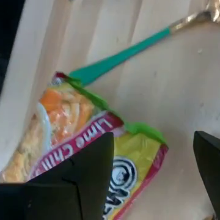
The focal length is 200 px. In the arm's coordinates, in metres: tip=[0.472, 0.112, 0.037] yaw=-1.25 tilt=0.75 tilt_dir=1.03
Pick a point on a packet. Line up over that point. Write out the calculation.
Packet: at (127, 152)
Spot straight below the gripper: (171, 143)
Gap right in the picture ~ -0.023 m
Gap up in the picture ~ -0.005 m
Picture right, in the arm's axes = (cos(yaw), sin(yaw)) = (cos(-1.25), sin(-1.25)) = (0.315, -0.949)
Picture up, in the arm's axes = (-sin(yaw), cos(yaw)) = (0.949, 0.315)
Move = gap right * picture right + gap up * picture up = -0.023 * (0.315, -0.949) + (-0.005) * (0.949, 0.315) = (-0.012, 0.020) m
Target = tip + move = (0.472, 0.112) + (-0.012, 0.020) = (0.460, 0.132) m
Length of the move = sqrt((-0.012)**2 + 0.020**2) = 0.023 m
Lined up before the move (within 0.02 m)? 0.023 >= 0.02, so no
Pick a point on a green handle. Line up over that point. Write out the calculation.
Green handle: at (127, 55)
Spot straight below the gripper: (171, 143)
Gap right in the picture ~ -0.044 m
Gap up in the picture ~ 0.075 m
Picture right, in the arm's axes = (cos(yaw), sin(yaw)) = (cos(-1.25), sin(-1.25)) = (0.315, -0.949)
Picture up, in the arm's axes = (-sin(yaw), cos(yaw)) = (0.949, 0.315)
Move = gap right * picture right + gap up * picture up = -0.044 * (0.315, -0.949) + 0.075 * (0.949, 0.315) = (0.057, 0.065) m
Target = tip + move = (0.472, 0.112) + (0.057, 0.065) = (0.529, 0.177) m
Length of the move = sqrt(0.057**2 + 0.065**2) = 0.086 m
Lined up before the move (within 0.02 m)? 0.086 >= 0.02, so no
